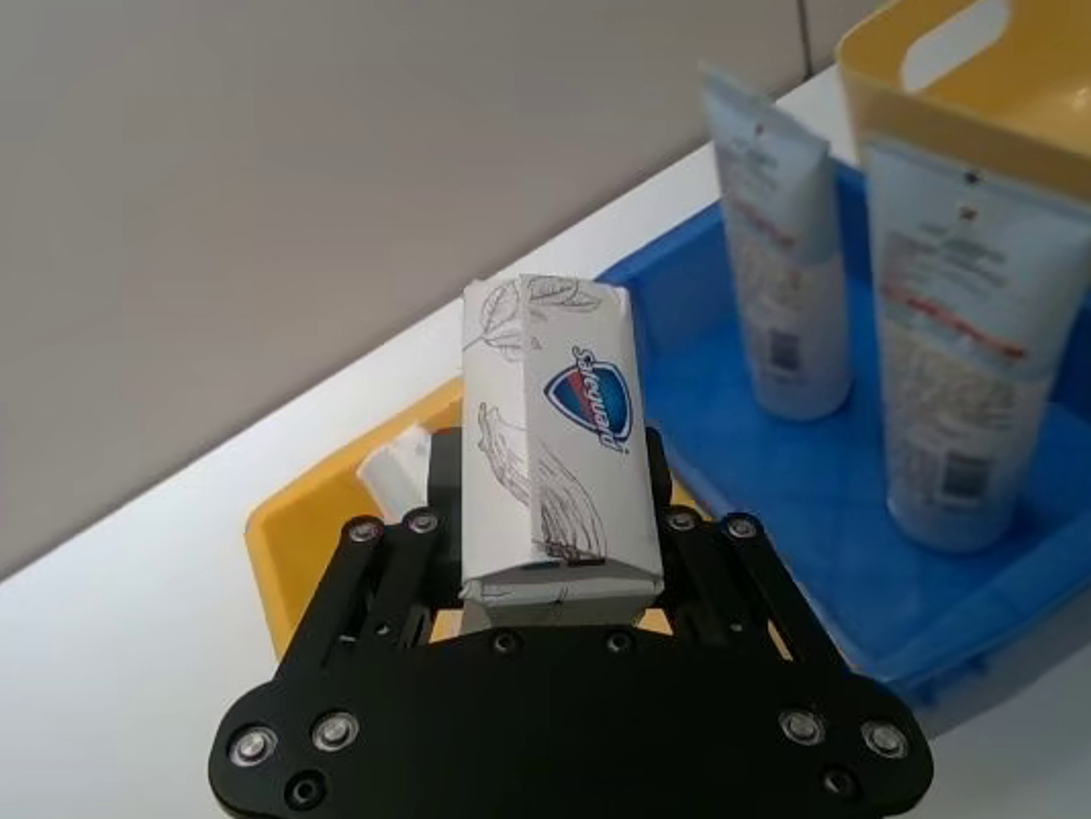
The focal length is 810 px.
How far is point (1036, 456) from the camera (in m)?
0.343
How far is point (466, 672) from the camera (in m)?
0.113
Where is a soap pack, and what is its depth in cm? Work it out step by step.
Location: (554, 442)
Endpoints: (462, 452), (644, 446)
Size in pixels = √((644 - 462)² + (452 - 446)²) = 182 px
Real size ≈ 3.3 cm
Distance = focal length × real size / size in pixels = 810 × 3.3 / 182 = 14.7 cm
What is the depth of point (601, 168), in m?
0.598
